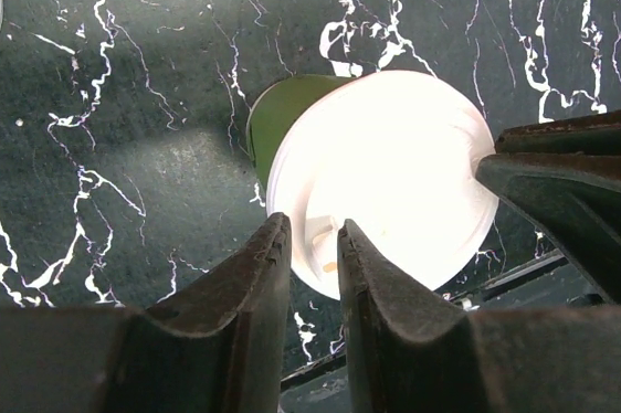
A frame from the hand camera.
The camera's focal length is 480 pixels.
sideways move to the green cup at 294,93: left by 1 cm
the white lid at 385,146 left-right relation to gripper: right
